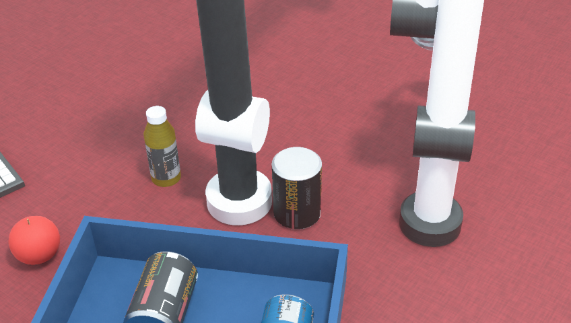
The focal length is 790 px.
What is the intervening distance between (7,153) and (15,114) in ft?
0.356

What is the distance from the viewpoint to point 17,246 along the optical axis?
3.691ft

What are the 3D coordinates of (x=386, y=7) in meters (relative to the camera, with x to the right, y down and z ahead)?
(0.218, -0.332, 1.703)

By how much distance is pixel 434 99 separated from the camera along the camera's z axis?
41.16 inches

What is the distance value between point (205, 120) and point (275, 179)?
0.137m

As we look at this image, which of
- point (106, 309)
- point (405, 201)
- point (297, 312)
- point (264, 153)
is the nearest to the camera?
point (297, 312)

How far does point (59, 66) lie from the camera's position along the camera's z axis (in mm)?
1554

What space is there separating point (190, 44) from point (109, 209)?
18.98 inches

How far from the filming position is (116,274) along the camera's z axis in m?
1.145

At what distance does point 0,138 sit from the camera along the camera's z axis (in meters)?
1.390

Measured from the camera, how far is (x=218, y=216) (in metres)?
1.215

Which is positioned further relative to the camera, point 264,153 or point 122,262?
point 264,153

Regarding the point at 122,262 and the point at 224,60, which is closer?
the point at 224,60

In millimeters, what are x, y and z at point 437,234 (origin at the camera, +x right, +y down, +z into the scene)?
(222, 107, 1156)

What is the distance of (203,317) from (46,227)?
266 mm

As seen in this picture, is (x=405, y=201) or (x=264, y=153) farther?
(x=264, y=153)

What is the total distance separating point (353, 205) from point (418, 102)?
0.300 m

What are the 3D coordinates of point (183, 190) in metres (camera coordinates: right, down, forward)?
(-0.166, 0.046, 1.281)

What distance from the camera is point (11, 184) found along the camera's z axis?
1.279 meters

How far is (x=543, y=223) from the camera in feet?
3.972

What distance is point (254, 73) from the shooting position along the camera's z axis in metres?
1.525

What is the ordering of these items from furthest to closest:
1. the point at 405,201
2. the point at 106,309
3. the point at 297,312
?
the point at 405,201
the point at 106,309
the point at 297,312

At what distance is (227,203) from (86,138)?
1.096ft
